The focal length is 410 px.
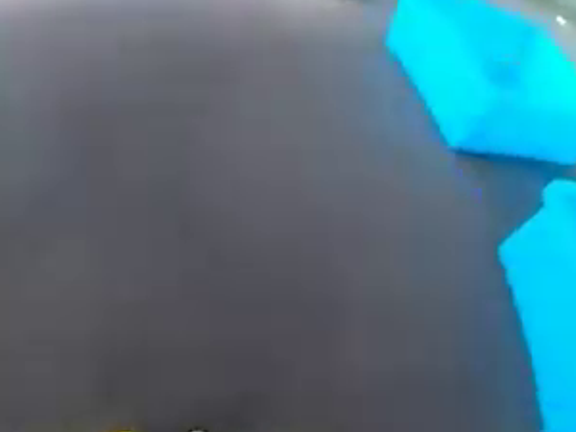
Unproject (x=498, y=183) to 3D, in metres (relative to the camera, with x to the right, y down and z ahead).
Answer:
(0.131, -0.022, 0.227)

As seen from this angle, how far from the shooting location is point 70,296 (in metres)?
0.132

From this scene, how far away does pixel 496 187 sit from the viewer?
22.5cm

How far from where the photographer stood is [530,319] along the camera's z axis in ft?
0.564

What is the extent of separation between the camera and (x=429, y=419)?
14.2cm

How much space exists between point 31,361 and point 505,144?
0.902 feet

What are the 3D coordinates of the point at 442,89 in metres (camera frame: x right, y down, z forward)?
(0.097, -0.077, 0.229)

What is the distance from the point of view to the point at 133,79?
7.81 inches

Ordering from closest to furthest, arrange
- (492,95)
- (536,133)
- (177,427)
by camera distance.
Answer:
1. (177,427)
2. (492,95)
3. (536,133)

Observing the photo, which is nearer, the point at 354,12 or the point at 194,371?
the point at 194,371

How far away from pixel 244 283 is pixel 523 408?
14.6 cm

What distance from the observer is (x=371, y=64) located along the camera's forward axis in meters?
0.256

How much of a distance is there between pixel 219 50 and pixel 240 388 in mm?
186

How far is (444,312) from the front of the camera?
0.557 ft

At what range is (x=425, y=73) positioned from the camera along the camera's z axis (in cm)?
24.3

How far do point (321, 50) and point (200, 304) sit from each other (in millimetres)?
184

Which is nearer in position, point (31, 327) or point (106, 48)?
point (31, 327)

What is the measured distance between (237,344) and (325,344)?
3.4cm

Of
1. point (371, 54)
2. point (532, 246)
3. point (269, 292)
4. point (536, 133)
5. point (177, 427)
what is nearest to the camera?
point (177, 427)

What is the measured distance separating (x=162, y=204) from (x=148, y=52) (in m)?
0.107

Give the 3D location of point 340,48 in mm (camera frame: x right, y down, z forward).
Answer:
(39, -111, 257)

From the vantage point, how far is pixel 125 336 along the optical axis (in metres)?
0.131

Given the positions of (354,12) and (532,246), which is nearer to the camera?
(532,246)
